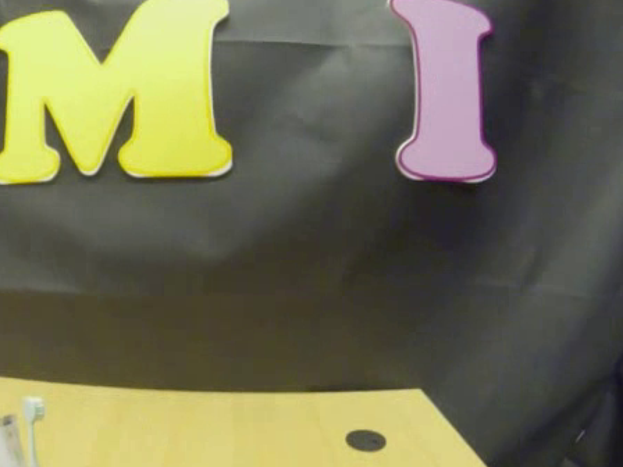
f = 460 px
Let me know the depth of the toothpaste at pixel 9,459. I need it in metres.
It's about 0.225 m away.
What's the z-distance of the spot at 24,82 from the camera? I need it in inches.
It's roughly 20.8 in from the lens.
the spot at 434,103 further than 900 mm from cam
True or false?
false
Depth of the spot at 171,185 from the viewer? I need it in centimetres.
55.2 cm, roughly.
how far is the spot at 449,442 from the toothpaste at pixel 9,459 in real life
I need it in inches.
~19.5 in
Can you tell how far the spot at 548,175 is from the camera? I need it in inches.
It's roughly 24.3 in from the lens.
